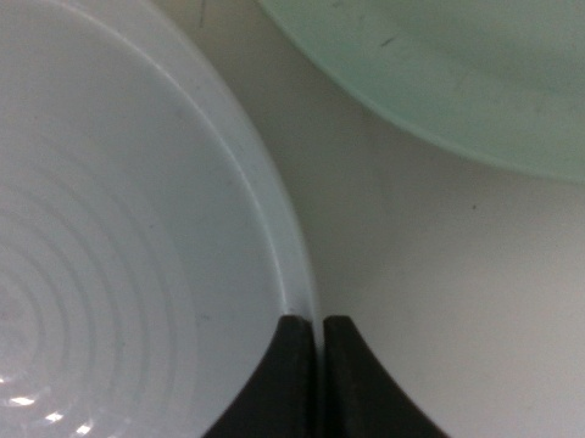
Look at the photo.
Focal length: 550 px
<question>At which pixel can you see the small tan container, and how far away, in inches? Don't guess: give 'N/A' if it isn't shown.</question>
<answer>N/A</answer>
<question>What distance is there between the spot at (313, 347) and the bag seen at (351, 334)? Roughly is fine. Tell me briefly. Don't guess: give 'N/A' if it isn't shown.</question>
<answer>N/A</answer>
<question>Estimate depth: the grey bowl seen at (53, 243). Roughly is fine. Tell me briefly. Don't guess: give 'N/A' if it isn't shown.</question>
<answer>The grey bowl seen at (53, 243) appears at a camera distance of 5 inches.</answer>
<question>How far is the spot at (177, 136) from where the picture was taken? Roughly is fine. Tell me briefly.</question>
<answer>The range from the camera to the spot at (177, 136) is 5 inches.</answer>
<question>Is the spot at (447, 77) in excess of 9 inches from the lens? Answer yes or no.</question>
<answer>No.</answer>
